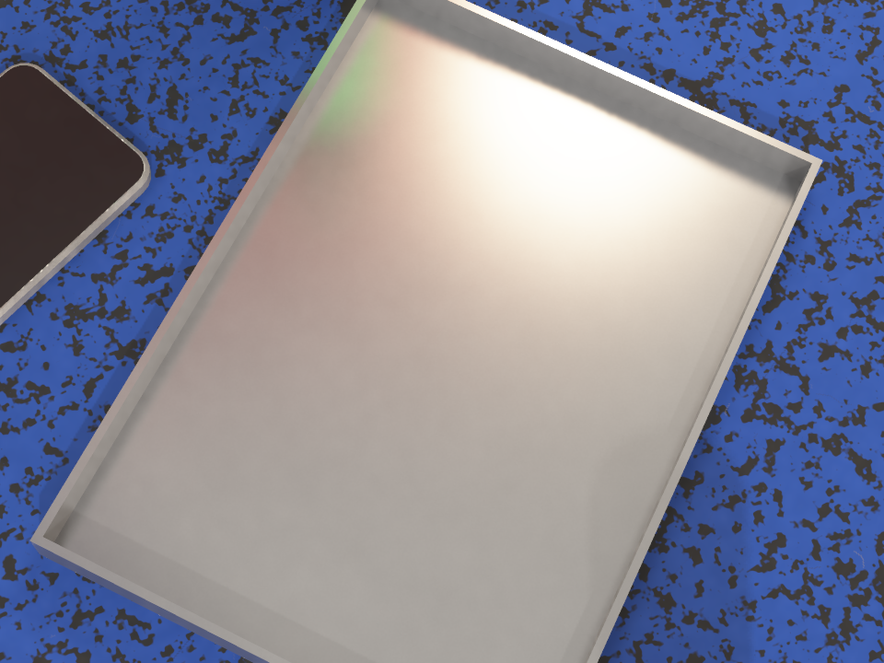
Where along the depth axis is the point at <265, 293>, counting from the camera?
around 594 millimetres
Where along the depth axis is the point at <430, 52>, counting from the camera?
around 635 millimetres
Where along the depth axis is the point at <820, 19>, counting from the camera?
around 654 millimetres
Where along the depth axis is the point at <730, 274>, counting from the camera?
around 607 millimetres
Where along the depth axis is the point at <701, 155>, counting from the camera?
around 625 millimetres
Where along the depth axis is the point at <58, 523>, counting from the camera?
around 550 millimetres
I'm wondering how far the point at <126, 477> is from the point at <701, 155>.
around 249 millimetres
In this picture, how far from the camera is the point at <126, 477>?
around 565 millimetres
